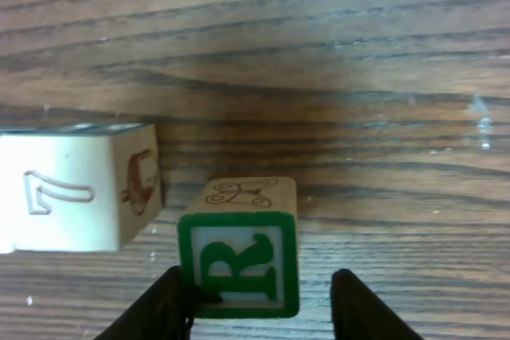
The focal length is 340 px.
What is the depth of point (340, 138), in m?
0.108
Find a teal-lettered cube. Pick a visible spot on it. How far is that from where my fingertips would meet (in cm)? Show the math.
Where the fingertips would meet: pixel (269, 285), depth ~ 9.5 cm
Teal-lettered cube: pixel (238, 224), depth ~ 7.7 cm
Ahead = object depth - fingertip depth = 7.7 - 9.5 = -1.8 cm
Right of the fingertips ~ -0.7 cm
Down from the fingertips ~ -2.1 cm
Total distance = sqrt(ahead**2 + right**2 + down**2) = sqrt((-1.8)**2 + (-0.7)**2 + (-2.1)**2) = 2.9 cm
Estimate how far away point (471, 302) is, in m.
0.118
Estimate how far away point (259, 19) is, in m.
0.102
